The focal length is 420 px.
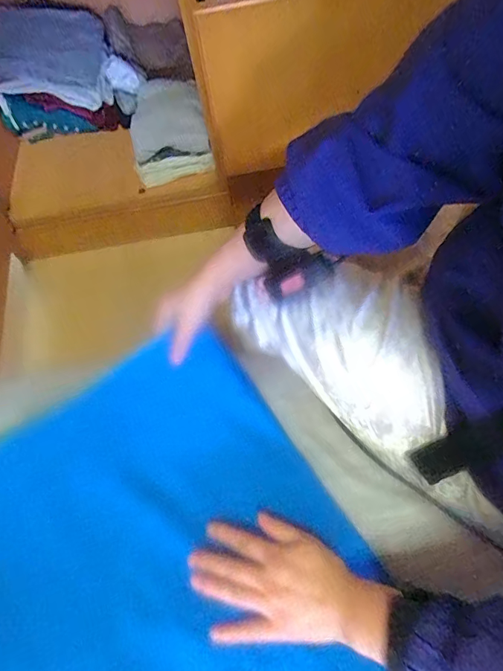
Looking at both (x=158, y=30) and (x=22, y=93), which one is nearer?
(x=22, y=93)

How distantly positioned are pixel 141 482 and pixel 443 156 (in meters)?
0.447

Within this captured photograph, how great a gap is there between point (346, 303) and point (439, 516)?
0.246m

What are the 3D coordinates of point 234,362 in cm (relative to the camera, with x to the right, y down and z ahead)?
(-2.0, 3.2, 49.9)

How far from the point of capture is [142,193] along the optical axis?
1.011 meters

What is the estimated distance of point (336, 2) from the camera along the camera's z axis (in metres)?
0.481

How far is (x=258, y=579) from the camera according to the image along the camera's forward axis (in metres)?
0.395

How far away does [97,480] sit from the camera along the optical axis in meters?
0.498

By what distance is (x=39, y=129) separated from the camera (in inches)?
42.31

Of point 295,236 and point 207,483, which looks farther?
point 207,483

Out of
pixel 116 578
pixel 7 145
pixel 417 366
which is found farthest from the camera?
pixel 7 145

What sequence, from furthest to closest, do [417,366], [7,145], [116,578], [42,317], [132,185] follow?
[132,185] → [7,145] → [42,317] → [116,578] → [417,366]

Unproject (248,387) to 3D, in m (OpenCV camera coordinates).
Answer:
(-0.004, 0.063, 0.504)

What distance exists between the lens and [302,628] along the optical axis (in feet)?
1.198

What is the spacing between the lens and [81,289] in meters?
0.971

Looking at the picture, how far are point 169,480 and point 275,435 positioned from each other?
13.4cm

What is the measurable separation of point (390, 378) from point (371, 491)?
14.3 cm

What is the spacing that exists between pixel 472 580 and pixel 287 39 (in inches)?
24.76

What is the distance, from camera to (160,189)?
3.351ft

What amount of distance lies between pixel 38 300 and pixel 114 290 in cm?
16.8

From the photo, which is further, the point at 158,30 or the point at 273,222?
the point at 158,30

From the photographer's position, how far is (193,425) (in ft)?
1.665

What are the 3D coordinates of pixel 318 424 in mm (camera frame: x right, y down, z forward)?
(80, 105, 502)
